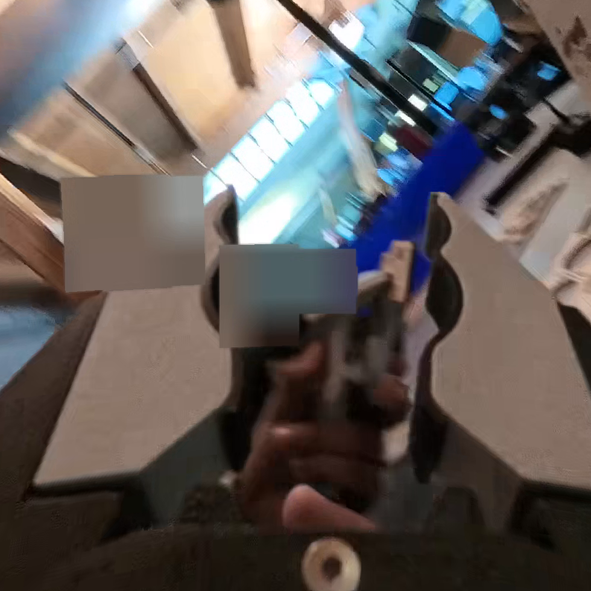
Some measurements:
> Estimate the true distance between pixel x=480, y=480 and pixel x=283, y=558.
Roughly 30 millimeters in a straight line.
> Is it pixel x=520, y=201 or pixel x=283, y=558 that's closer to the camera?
Should be pixel x=283, y=558.
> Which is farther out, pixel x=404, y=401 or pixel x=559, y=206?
Pixel x=559, y=206, I'd say.
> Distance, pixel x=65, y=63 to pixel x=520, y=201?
The distance is about 2489 millimeters.
